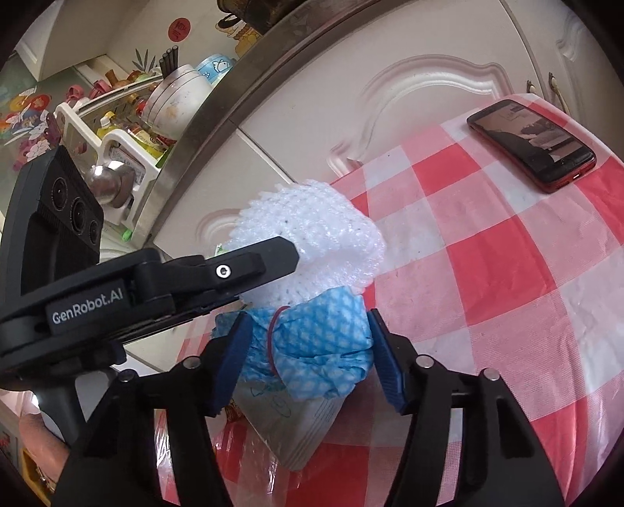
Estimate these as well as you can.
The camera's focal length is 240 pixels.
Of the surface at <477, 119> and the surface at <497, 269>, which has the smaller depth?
the surface at <497, 269>

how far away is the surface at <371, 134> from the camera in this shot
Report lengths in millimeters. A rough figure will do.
273 millimeters

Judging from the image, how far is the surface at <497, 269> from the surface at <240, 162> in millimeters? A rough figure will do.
343 millimeters

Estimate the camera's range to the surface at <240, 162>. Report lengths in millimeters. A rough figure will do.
331 millimeters

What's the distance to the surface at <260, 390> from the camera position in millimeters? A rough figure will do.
132 millimeters

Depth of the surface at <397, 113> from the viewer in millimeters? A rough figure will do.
244 millimeters

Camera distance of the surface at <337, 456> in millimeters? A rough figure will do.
99 millimeters

